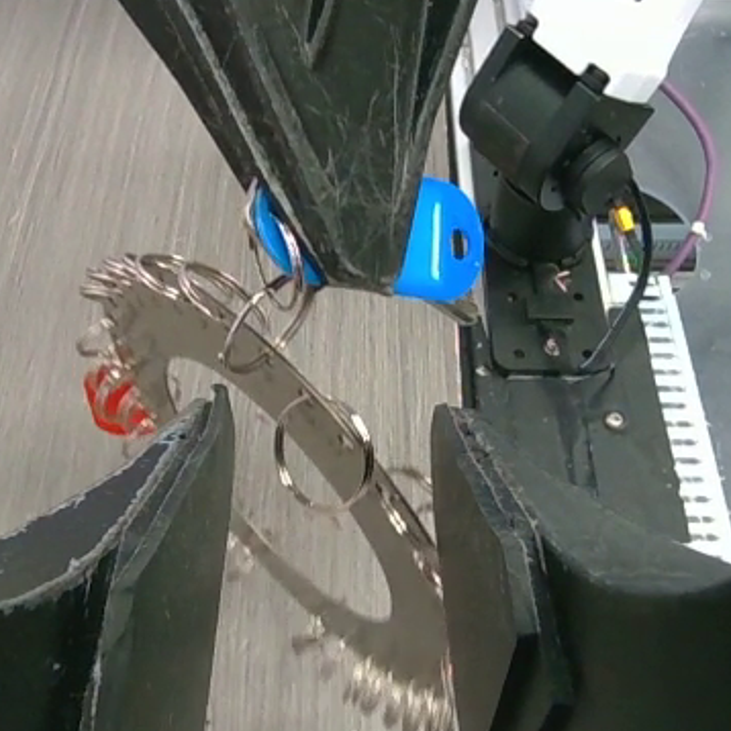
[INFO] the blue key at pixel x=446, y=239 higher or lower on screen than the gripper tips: higher
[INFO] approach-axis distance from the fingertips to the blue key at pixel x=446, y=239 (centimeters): 2.0
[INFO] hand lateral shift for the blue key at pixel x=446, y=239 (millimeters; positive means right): 20
